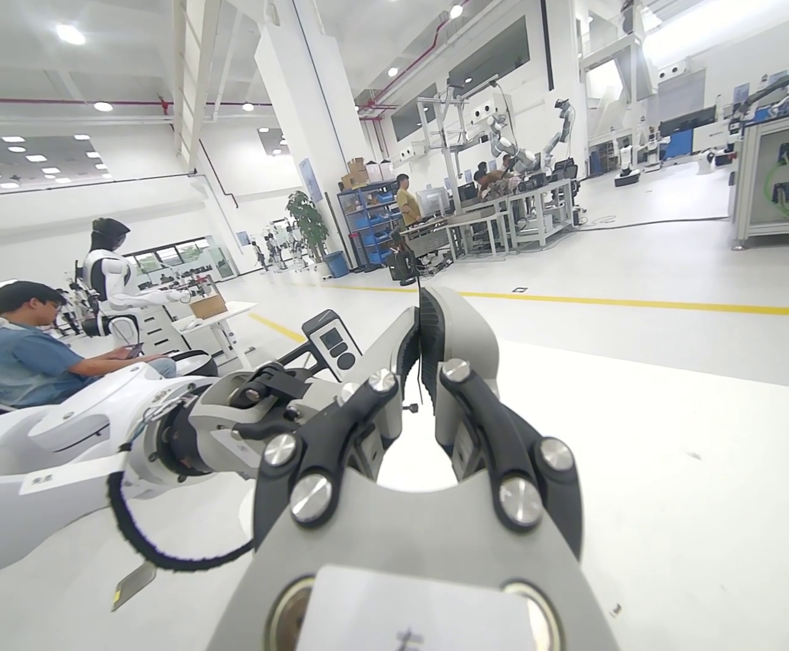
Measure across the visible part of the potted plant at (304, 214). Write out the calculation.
Real size ≈ 130.7 cm
Edges: (293, 193), (325, 253)
Size in the image = √((325 - 293)² + (253 - 193)²) = 68 px
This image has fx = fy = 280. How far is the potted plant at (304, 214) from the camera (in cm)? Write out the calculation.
Distance = focal length × real size / size in the image = 280 × 130.7 / 68 = 538.2 cm
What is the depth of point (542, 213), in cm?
377.1
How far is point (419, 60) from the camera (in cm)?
616.5
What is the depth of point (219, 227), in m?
6.35
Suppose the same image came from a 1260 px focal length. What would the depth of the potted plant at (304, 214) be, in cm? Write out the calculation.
Distance = focal length × real size / size in the image = 1260 × 130.7 / 68 = 2421.8 cm
